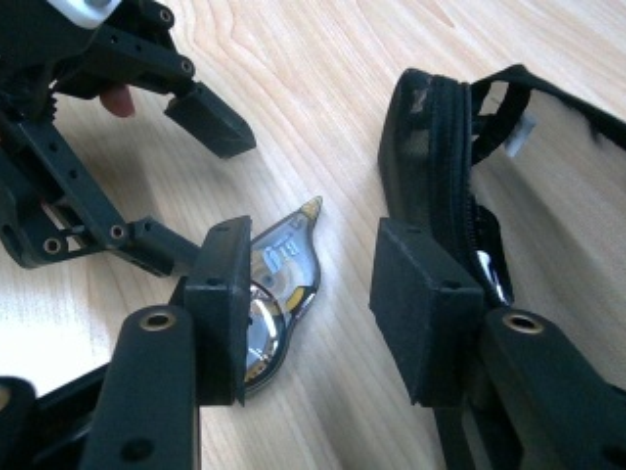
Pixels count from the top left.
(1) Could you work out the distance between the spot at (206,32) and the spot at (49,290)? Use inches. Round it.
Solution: Straight line: 8 in.
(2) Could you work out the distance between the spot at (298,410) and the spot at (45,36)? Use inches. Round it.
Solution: Straight line: 6 in.
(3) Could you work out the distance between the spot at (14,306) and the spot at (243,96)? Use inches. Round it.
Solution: Straight line: 6 in.
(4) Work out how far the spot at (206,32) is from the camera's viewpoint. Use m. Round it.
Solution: The depth is 0.28 m.
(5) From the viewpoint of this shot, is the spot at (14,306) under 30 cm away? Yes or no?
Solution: yes
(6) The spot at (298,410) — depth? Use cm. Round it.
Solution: Roughly 17 cm from the viewpoint.
